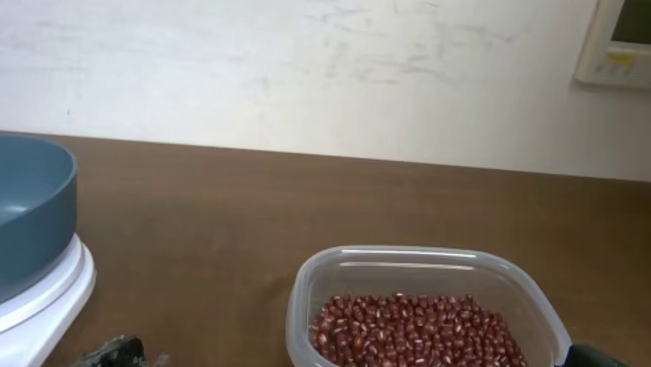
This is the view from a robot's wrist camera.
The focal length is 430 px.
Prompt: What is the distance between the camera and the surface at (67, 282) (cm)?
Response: 31.3cm

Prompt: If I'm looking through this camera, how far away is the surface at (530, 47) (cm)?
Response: 55.3cm

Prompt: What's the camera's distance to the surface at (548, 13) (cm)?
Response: 53.5cm

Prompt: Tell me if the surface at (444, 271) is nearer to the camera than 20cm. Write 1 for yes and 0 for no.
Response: 0

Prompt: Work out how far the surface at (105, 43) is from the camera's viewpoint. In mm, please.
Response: 573mm

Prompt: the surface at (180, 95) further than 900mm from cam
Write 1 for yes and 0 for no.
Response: 0

